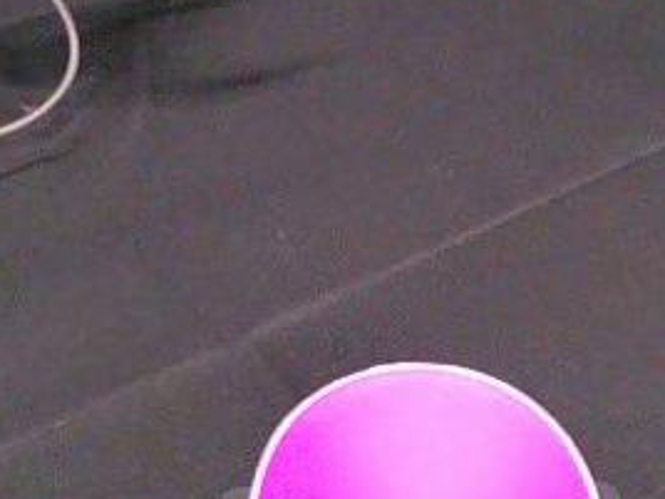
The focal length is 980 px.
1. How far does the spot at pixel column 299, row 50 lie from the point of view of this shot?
about 45.9 cm
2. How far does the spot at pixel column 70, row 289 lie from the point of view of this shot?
about 33.3 cm
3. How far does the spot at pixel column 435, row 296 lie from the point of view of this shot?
about 32.0 cm
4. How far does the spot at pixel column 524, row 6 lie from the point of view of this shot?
about 48.3 cm
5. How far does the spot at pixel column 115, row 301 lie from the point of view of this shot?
about 32.7 cm
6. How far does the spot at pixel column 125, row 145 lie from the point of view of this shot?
about 40.2 cm
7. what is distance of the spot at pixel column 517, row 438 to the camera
about 15.8 cm
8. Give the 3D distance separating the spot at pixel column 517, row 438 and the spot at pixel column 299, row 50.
about 32.9 cm
